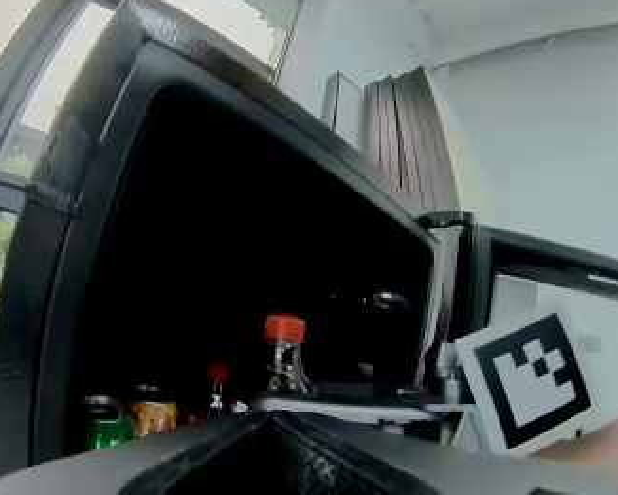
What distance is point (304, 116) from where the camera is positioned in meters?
0.184

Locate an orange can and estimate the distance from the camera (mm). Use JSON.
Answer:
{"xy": [154, 416], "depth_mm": 239}

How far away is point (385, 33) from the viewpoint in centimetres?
147.0

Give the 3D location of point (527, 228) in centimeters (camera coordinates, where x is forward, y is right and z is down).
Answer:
(130.4, 111.1, -11.5)

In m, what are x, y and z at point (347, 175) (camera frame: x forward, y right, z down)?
(0.214, 0.029, -0.054)

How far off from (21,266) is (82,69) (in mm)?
91

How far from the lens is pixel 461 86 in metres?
1.750

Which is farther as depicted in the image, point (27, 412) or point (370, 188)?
point (370, 188)

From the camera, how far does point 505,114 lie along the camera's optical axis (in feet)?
4.964

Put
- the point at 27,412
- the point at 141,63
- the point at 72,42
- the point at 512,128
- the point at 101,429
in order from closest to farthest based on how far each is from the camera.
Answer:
the point at 27,412, the point at 141,63, the point at 101,429, the point at 72,42, the point at 512,128

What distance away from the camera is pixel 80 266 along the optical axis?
3.78 inches

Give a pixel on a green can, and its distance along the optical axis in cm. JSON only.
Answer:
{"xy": [107, 420], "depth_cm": 19.1}

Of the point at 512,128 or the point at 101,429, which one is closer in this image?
the point at 101,429

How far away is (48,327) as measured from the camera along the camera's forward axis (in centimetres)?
8.5

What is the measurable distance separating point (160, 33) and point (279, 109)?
0.080 meters

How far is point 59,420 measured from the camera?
0.083 m

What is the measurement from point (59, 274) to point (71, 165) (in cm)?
4.5

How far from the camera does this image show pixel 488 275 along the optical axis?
0.283m

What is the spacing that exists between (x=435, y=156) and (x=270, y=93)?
73.4 cm
